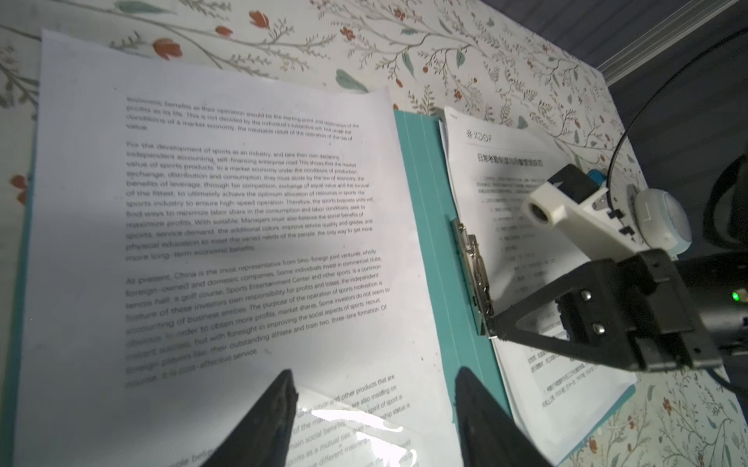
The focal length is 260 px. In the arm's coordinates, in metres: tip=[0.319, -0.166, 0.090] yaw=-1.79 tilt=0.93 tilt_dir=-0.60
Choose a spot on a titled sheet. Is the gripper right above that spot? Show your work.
Titled sheet: at (562, 391)
Spot straight below the gripper: (316, 369)
Gap right in the image ≈ 0.235 m
Gap up in the image ≈ -0.028 m
Image right, in the arm's axes = (cos(yaw), sin(yaw)) = (cos(-1.79), sin(-1.79)) = (-0.217, -0.976)
Image up, in the arm's axes = (-sin(yaw), cos(yaw)) = (0.976, -0.217)
Move = gap right × image right + gap up × image up = 0.235 × (-0.217, -0.976) + (-0.028) × (0.976, -0.217) = (-0.078, -0.223) m
New position = tip + move = (0.319, -0.166) + (-0.078, -0.223) = (0.241, -0.389) m
Length of the move = √((-0.078)² + (-0.223)²) = 0.236 m
Lined up (within 0.02 m)? 0.236 ≥ 0.02, so no
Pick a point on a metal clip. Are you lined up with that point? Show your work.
Metal clip: at (473, 269)
Spot straight below the gripper: (316, 369)
Gap right in the image ≈ 0.132 m
Gap up in the image ≈ 0.068 m
Image right, in the arm's axes = (cos(yaw), sin(yaw)) = (cos(-1.79), sin(-1.79)) = (-0.217, -0.976)
Image up, in the arm's axes = (-sin(yaw), cos(yaw)) = (0.976, -0.217)
Move = gap right × image right + gap up × image up = 0.132 × (-0.217, -0.976) + 0.068 × (0.976, -0.217) = (0.038, -0.144) m
New position = tip + move = (0.319, -0.166) + (0.038, -0.144) = (0.357, -0.310) m
Length of the move = √(0.038² + (-0.144)²) = 0.149 m
Lined up (within 0.02 m)? 0.149 ≥ 0.02, so no
